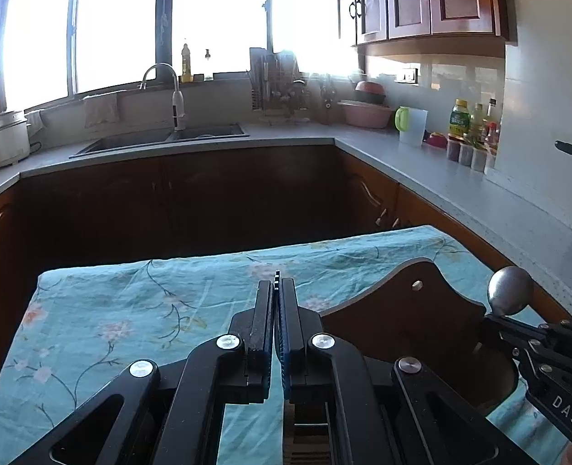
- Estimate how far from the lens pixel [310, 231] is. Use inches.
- 50.7 in
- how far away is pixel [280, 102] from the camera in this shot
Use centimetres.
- 133.2 cm
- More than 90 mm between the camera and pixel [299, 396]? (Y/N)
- N
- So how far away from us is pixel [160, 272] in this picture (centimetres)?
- 39.8 cm
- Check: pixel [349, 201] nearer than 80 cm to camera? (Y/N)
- N
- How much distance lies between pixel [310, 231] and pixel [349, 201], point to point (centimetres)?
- 29.3 cm
